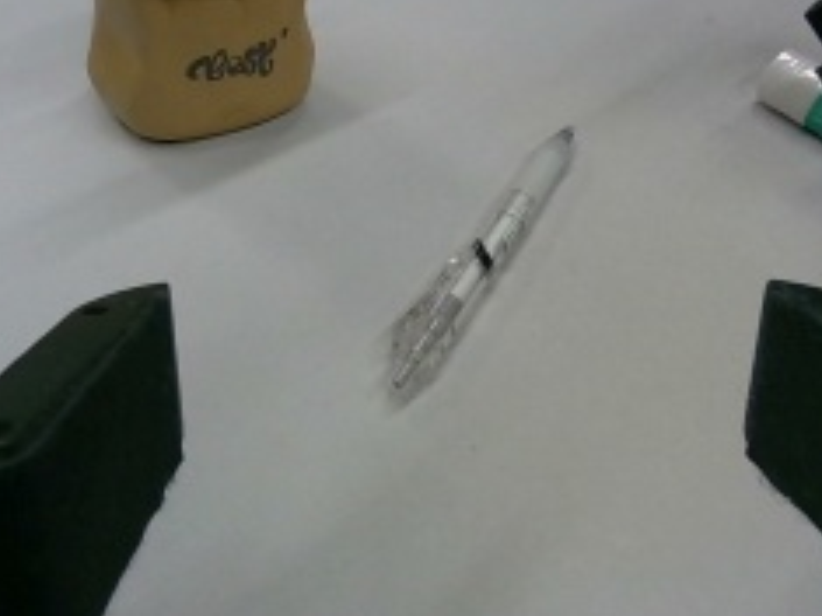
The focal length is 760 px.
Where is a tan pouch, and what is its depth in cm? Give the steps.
Location: (201, 36)
Opposite edges: (96, 0), (306, 0)
Apparent span = 306 − 96 = 210 px
True span ≈ 7.1 cm
Distance from the camera = focal length × true span ÷ apparent span = 760 × 7.1 ÷ 210 = 25.7 cm
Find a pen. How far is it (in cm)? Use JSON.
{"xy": [424, 334], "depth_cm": 22.9}
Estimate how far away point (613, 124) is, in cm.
32.4
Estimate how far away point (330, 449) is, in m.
0.202
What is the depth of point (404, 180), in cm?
28.3
